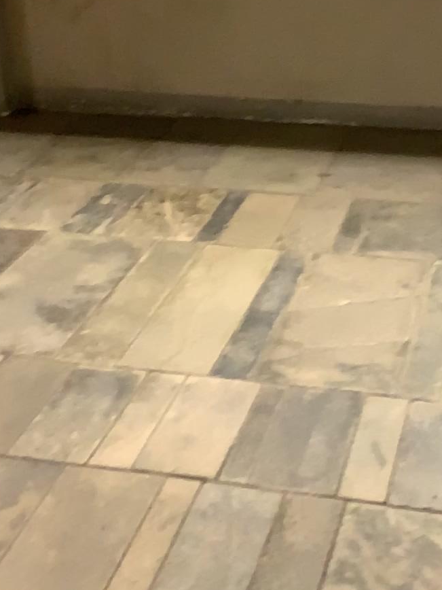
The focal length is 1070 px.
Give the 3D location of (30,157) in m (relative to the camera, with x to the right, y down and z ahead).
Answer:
(-0.58, -0.42, 3.30)

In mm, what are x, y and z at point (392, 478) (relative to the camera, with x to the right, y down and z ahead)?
(289, 308, 1828)

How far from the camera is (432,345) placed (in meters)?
2.19

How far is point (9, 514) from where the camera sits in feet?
5.97

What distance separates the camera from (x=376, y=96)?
332cm

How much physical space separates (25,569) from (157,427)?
389 millimetres

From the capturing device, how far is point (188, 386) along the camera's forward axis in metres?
2.11

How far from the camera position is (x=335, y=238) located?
105 inches

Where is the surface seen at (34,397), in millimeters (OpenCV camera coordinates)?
(-353, 192, 2116)

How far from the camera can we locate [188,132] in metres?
3.42

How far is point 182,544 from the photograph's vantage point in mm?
1724

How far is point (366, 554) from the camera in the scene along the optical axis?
1671mm

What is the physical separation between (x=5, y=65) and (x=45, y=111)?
0.66 feet

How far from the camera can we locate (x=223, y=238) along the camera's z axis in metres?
2.70
